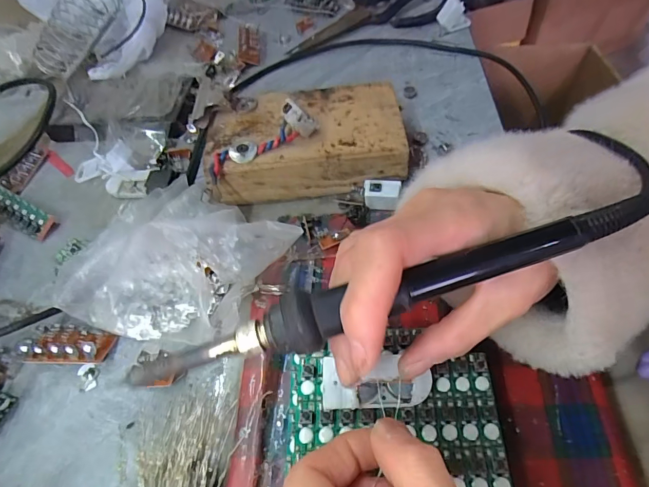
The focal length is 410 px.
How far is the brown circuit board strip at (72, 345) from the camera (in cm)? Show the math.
Opposite edges: (17, 343), (116, 343)
Actual span: about 5.9 cm
Span in pixels = 116 - 17 = 99 px
Distance = focal length * actual span / span in pixels = 410 * 5.9 / 99 = 24.4 cm
